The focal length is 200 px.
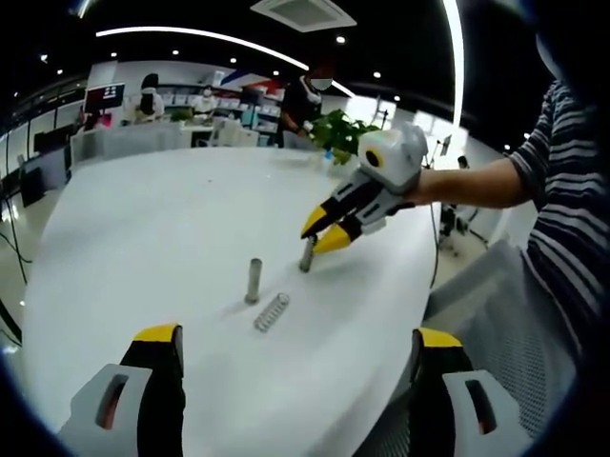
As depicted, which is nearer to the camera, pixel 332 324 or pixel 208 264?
pixel 332 324

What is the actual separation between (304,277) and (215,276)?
12.0cm

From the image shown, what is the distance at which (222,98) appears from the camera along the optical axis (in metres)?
3.553

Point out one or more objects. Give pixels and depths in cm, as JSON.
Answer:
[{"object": "bare pin", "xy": [253, 280], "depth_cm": 19.9}, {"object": "loose spring", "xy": [272, 310], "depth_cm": 20.7}]

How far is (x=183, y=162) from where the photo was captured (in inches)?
25.95

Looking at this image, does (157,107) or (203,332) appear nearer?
(203,332)

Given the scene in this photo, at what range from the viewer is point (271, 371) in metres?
0.152

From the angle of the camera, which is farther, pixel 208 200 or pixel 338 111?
pixel 338 111

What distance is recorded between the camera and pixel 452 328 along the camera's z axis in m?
0.229

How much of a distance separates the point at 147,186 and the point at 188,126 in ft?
8.817

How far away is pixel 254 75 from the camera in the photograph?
3.788 meters

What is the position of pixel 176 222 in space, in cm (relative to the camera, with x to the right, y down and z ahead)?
(-22.8, -2.5, 31.4)

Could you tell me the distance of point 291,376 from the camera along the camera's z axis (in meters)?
0.152

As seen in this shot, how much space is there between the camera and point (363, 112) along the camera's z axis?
4.372m

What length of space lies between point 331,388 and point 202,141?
9.860 feet

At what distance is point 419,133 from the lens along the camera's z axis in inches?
6.94

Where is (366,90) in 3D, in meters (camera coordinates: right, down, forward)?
(1.608, -3.668, 3.955)

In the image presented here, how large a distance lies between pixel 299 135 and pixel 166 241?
4.604 ft
